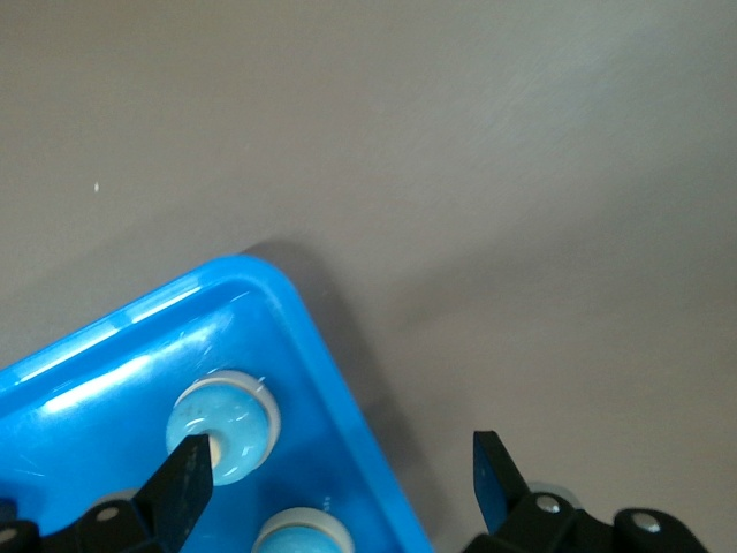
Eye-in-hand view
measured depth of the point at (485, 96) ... 25.5 cm
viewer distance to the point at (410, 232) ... 26.6 cm
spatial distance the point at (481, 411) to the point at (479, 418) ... 0.5 cm
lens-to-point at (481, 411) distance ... 27.8 cm
